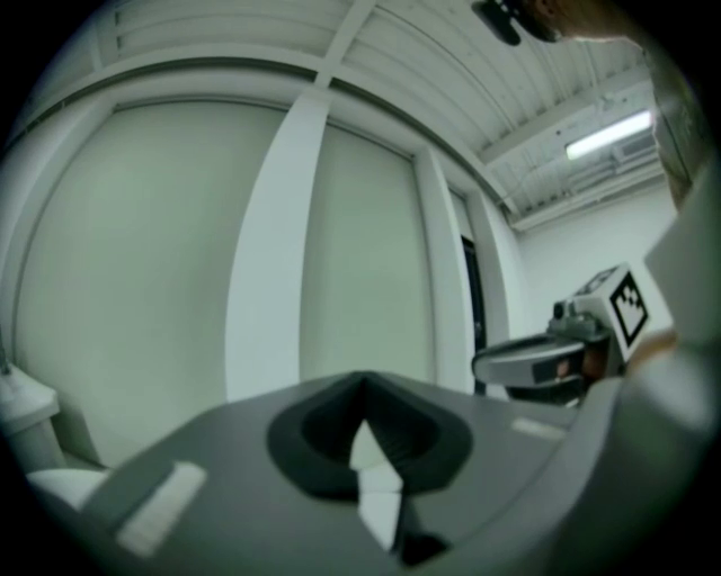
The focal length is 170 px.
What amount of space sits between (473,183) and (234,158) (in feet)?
6.640

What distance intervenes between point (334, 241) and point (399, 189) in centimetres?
66.0

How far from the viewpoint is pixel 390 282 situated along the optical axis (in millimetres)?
817

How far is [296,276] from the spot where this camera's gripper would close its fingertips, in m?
0.431

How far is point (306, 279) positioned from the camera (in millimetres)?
630

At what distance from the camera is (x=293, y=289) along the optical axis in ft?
1.532

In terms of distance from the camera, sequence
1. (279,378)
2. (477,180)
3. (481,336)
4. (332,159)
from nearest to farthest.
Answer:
(279,378), (332,159), (481,336), (477,180)

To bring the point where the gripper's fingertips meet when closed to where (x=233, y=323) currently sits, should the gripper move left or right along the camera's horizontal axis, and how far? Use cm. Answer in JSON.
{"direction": "left", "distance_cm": 32.8}

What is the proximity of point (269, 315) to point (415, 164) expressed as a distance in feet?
4.738

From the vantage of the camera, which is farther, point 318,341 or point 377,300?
point 377,300

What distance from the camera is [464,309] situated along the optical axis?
30.81 inches

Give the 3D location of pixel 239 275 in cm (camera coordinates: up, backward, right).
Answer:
(3.4, -39.0, -32.4)

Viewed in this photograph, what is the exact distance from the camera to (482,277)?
1421mm

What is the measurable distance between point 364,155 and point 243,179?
2.489ft

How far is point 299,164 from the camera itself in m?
0.562

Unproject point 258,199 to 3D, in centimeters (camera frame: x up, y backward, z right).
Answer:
(28.1, -45.5, -33.0)

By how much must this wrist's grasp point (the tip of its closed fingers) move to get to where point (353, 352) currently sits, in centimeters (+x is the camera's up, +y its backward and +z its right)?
(-20.7, -54.6, -4.6)

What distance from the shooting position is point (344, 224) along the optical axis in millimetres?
762

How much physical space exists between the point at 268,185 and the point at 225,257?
294 mm

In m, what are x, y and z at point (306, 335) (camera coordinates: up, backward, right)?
(-0.174, -0.588, -0.202)

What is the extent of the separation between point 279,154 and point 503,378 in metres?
0.852

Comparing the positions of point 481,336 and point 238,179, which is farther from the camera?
point 481,336

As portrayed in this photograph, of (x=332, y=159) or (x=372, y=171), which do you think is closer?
(x=332, y=159)

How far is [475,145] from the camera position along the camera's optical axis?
1.244 metres

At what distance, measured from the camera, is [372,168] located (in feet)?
3.138

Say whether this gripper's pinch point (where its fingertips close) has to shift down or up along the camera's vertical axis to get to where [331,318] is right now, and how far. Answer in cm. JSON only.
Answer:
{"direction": "down", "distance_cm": 6.7}

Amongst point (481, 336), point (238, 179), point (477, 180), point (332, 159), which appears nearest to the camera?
point (238, 179)
